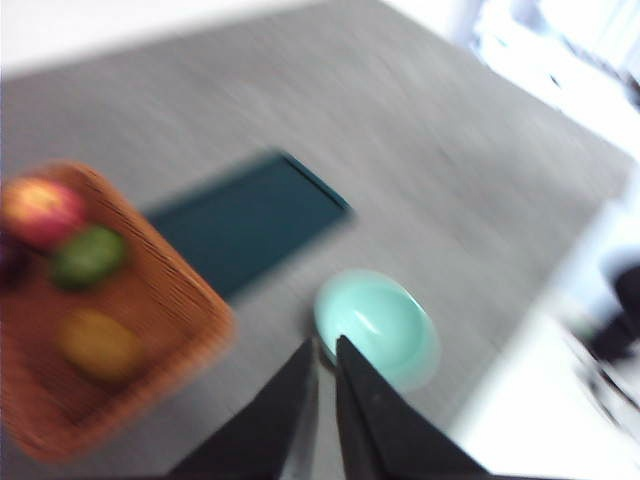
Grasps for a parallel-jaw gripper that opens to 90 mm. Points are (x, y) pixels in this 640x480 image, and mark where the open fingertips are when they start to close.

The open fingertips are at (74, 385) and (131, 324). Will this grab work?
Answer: Yes

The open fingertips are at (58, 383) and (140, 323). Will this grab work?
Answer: Yes

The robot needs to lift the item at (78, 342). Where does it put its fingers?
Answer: [[69, 382], [129, 323]]

